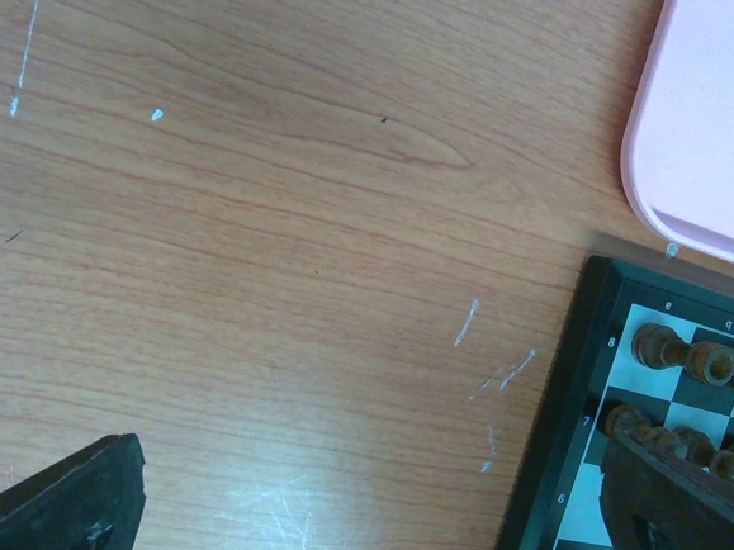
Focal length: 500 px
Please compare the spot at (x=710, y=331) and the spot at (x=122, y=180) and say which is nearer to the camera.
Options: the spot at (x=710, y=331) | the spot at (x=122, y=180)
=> the spot at (x=122, y=180)
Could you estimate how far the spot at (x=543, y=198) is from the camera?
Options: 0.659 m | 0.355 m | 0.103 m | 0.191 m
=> 0.191 m
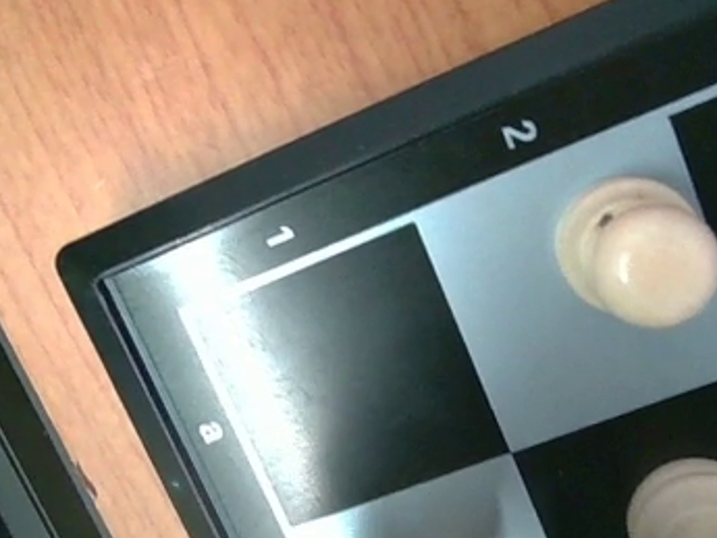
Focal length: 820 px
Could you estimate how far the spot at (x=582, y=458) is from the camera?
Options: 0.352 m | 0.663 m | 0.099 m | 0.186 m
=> 0.099 m
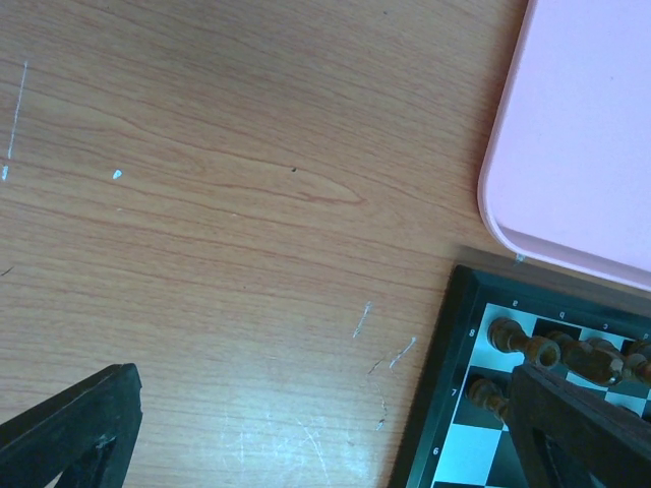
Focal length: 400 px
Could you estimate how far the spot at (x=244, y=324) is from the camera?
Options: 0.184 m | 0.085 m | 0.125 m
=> 0.184 m
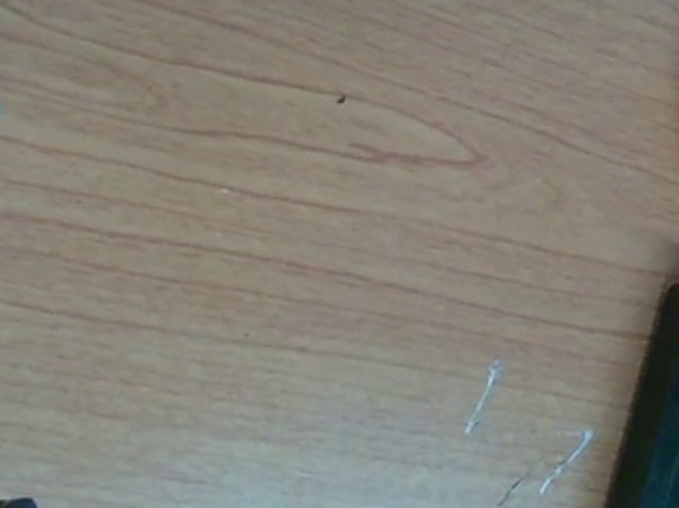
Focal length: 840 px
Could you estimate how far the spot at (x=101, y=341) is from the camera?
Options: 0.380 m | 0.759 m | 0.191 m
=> 0.191 m
